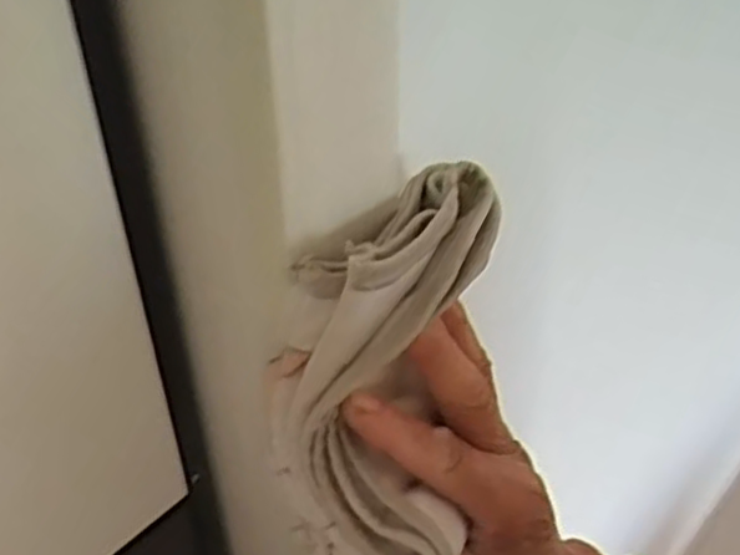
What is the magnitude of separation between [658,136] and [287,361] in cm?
130.2

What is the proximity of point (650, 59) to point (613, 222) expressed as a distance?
0.516 metres

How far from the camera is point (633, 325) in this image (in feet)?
6.323

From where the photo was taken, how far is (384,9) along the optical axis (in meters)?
0.248

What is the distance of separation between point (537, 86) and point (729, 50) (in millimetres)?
246

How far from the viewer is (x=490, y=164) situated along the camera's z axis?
1.460m

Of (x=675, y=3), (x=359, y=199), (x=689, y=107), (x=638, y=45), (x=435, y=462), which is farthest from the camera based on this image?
(x=689, y=107)

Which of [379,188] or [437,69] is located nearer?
[379,188]

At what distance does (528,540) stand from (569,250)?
1475 millimetres

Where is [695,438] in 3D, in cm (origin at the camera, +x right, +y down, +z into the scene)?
(75.6, 37.5, 213.8)

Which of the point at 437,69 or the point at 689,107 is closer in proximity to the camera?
the point at 437,69

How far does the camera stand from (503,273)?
1824 mm

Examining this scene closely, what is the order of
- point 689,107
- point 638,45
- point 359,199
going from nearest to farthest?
point 359,199, point 638,45, point 689,107

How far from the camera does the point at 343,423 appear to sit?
0.299m

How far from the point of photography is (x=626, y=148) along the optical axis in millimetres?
1495

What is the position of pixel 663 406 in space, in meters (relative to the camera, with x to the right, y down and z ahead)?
(0.664, 0.293, 2.081)

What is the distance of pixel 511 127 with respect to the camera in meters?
1.388

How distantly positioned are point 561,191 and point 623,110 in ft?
0.841

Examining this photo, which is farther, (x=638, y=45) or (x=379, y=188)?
(x=638, y=45)

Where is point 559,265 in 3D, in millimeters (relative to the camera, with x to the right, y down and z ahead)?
(379, -24, 1820)

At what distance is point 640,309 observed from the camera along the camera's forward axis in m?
1.888

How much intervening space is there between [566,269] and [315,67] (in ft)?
5.368

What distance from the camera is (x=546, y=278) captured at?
1.836 m
